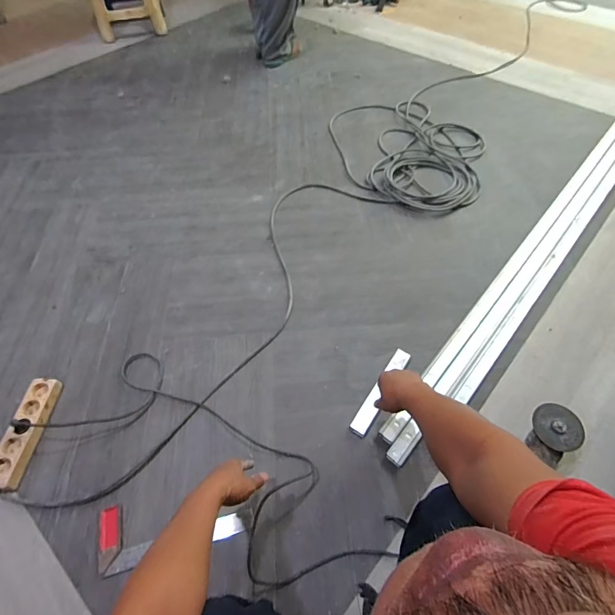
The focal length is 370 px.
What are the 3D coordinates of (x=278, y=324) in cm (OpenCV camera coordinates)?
(-8.0, 4.9, 105.1)

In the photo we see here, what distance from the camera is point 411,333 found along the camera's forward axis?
1018mm

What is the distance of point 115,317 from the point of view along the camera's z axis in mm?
1117

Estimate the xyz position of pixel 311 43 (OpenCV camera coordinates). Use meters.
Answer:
(0.026, -1.578, 2.255)

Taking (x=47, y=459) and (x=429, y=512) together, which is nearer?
(x=429, y=512)

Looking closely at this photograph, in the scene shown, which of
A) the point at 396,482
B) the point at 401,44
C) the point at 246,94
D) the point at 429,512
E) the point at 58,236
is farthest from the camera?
the point at 401,44

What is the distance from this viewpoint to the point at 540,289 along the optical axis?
1.067m

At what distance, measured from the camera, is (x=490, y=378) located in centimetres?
91.6

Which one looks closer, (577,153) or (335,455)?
(335,455)

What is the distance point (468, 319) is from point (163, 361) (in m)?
0.842

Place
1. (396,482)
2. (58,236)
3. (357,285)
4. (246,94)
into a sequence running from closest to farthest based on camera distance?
1. (396,482)
2. (357,285)
3. (58,236)
4. (246,94)

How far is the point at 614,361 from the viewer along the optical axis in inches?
37.34

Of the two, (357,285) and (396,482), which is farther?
(357,285)

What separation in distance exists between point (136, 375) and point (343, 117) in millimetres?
1452

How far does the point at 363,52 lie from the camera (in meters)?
2.177

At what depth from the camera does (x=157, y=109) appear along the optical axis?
1.884 m

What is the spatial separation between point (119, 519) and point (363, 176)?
130.1 centimetres

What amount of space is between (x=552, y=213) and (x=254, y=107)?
1.372 metres

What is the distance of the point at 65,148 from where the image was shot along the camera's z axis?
5.772 feet

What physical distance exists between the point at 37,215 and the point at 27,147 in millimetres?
599

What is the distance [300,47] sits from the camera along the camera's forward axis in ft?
7.277

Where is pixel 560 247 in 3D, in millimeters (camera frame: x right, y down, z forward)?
(803, -188, 1164)

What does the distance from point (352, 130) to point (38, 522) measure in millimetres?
1707
